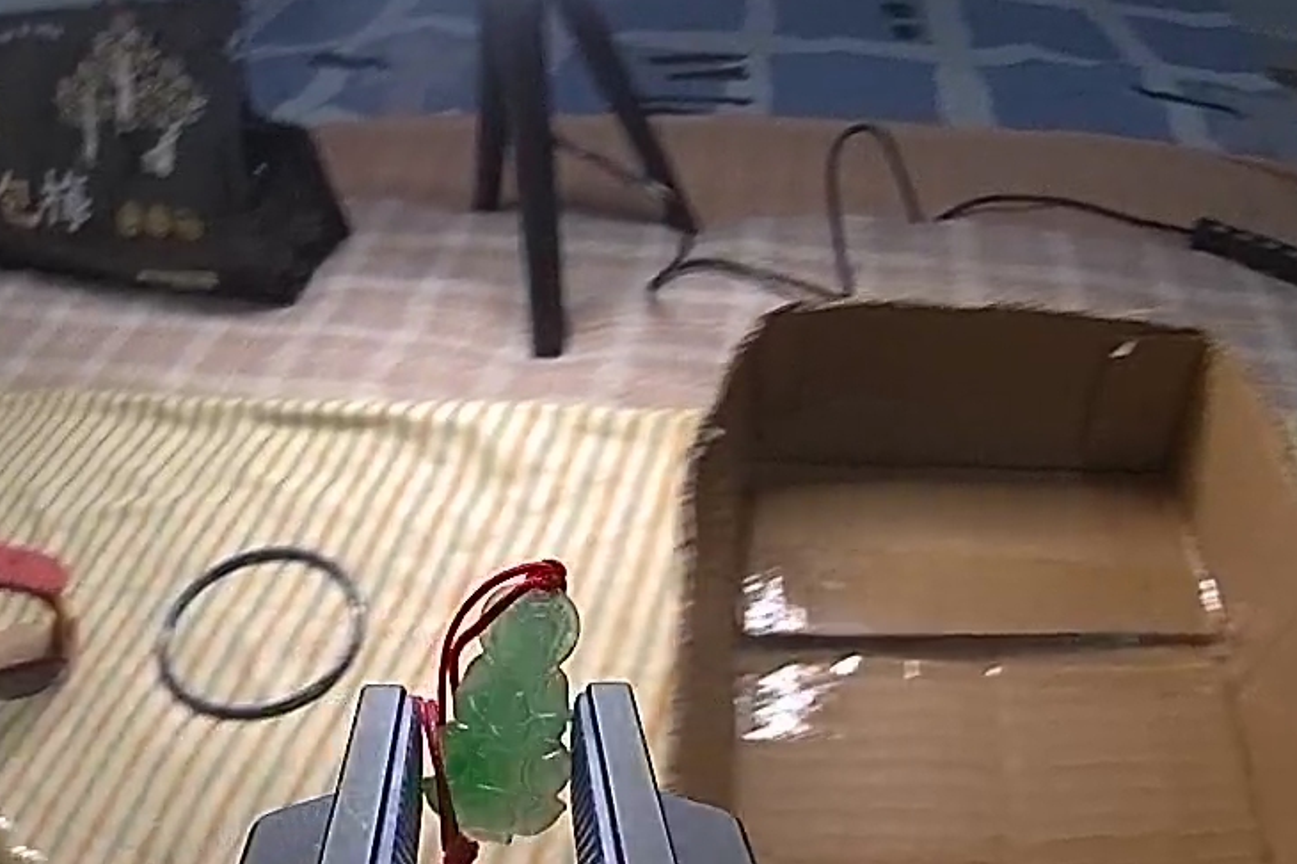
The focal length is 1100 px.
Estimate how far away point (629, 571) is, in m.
0.349
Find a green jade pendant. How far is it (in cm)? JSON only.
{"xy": [501, 733], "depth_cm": 11.9}
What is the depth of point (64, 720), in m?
0.332
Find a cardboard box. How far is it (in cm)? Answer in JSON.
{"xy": [1026, 678], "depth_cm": 28.6}
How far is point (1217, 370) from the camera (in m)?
0.295
